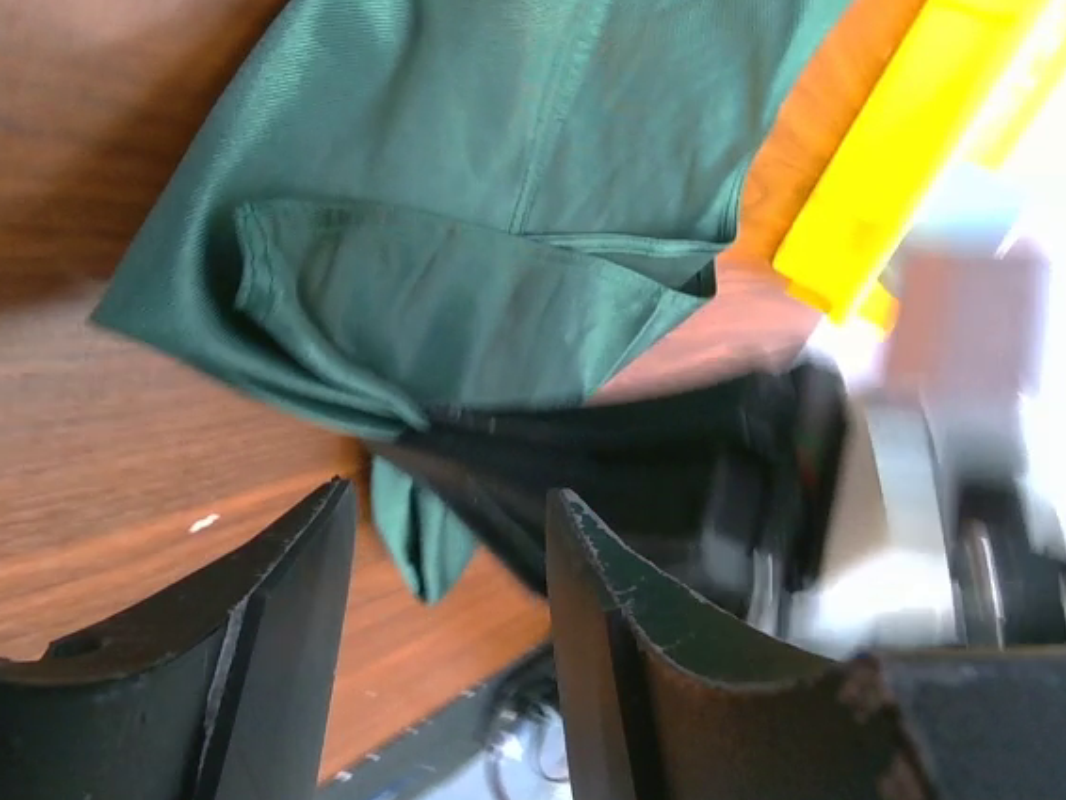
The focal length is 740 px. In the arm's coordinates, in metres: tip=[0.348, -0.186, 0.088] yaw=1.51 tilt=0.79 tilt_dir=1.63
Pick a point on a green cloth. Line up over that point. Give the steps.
Green cloth: pixel (458, 192)
Spot straight below the gripper: (254, 337)
Gap right in the image ≈ 0.076 m
Gap up in the image ≈ 0.009 m
Image right, in the arm's axes = (cos(yaw), sin(yaw)) = (cos(1.51), sin(1.51)) = (0.061, 0.998)
Image up, in the arm's axes = (-sin(yaw), cos(yaw)) = (-0.998, 0.061)
Move = gap right × image right + gap up × image up = 0.076 × (0.061, 0.998) + 0.009 × (-0.998, 0.061) = (-0.004, 0.076) m
Goal = tip + move = (0.348, -0.186) + (-0.004, 0.076) = (0.344, -0.110) m
Distance to move = √((-0.004)² + 0.076²) = 0.076 m
Lined up before the move (within 0.02 m)? 0.076 ≥ 0.02, so no
